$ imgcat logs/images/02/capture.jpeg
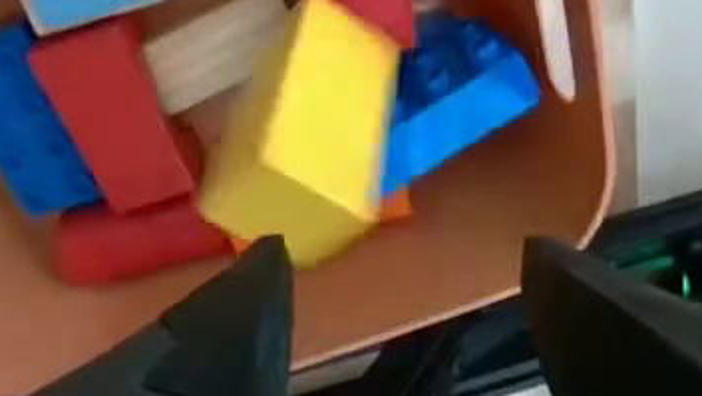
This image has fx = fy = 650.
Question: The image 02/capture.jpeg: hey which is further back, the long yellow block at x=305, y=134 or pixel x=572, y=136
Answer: pixel x=572, y=136

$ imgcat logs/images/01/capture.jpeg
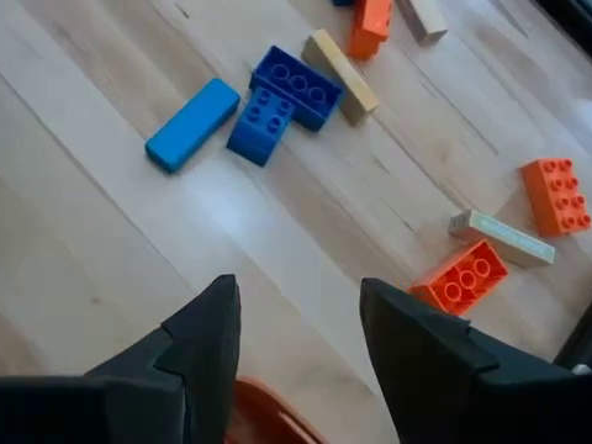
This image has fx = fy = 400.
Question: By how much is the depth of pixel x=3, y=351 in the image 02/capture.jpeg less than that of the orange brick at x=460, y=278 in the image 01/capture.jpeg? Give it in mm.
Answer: 83mm

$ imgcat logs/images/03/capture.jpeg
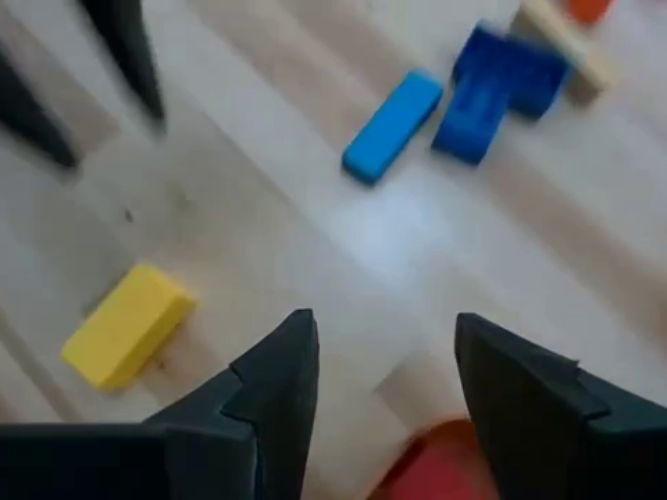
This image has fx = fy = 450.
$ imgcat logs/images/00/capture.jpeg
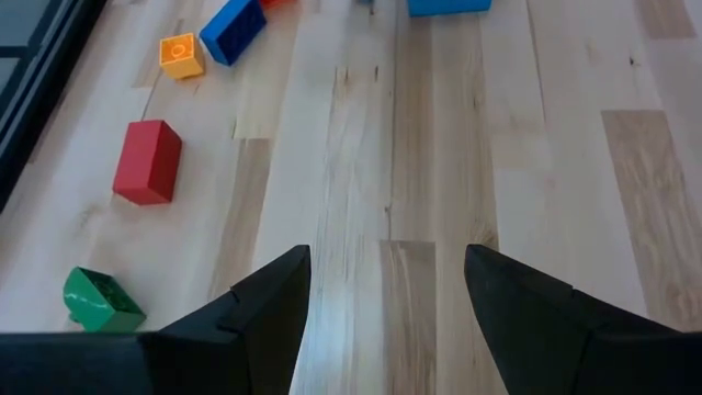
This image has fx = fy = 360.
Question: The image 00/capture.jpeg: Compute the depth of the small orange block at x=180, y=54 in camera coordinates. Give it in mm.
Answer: 323mm

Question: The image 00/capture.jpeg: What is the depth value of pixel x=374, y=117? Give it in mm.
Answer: 299mm

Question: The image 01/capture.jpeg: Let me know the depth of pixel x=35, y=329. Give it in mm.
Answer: 230mm

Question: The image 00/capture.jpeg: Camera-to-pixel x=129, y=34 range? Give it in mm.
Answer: 369mm

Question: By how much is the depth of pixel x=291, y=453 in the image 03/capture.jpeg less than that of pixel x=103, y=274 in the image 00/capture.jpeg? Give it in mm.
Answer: 174mm

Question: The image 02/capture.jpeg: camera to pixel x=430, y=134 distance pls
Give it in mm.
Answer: 195mm

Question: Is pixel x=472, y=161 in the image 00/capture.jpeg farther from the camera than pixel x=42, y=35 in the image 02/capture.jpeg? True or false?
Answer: true

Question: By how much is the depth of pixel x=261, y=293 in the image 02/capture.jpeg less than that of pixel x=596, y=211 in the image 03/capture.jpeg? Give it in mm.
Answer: 182mm

